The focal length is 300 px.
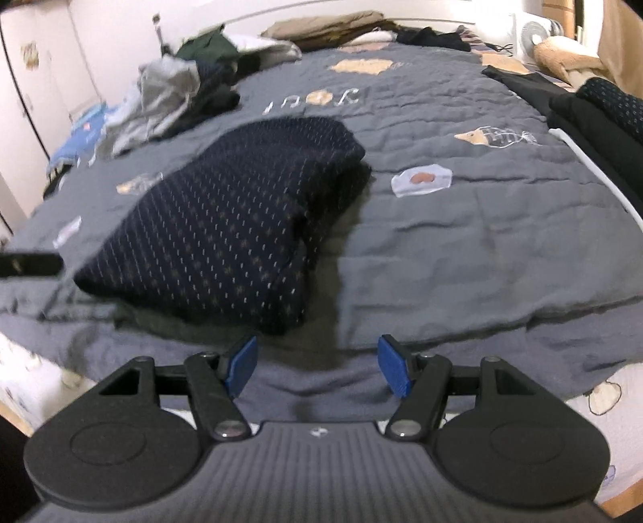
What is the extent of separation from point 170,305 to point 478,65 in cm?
102.0

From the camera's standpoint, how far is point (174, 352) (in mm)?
216

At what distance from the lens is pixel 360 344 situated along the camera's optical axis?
19.7cm

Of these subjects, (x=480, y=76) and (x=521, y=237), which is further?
(x=480, y=76)

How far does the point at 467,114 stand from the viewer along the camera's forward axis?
1.301ft

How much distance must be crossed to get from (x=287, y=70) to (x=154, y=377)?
1103 mm

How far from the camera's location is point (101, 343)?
0.23m

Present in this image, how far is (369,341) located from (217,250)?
11.7 centimetres

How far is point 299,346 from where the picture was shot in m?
0.20

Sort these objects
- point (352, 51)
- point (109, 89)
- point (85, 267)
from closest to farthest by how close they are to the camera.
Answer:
point (85, 267) → point (352, 51) → point (109, 89)

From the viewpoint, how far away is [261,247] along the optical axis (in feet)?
0.59

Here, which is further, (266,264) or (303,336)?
(303,336)

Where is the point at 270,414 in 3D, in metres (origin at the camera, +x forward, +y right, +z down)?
(0.185, -0.033, 0.097)

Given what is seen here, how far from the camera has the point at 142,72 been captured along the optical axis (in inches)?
19.98

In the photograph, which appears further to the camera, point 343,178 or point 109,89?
point 109,89

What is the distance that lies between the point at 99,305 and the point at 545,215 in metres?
0.46

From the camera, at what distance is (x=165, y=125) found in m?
0.56

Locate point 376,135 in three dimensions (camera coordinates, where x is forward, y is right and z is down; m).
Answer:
(0.385, 0.081, -0.188)

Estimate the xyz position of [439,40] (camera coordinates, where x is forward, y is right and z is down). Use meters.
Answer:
(0.995, 0.554, -1.055)

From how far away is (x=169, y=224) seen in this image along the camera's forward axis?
8.07 inches

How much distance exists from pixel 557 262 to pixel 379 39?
1.45 meters

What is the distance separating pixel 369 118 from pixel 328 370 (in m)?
0.40

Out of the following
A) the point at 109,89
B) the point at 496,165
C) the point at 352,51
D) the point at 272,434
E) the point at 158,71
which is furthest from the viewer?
the point at 109,89
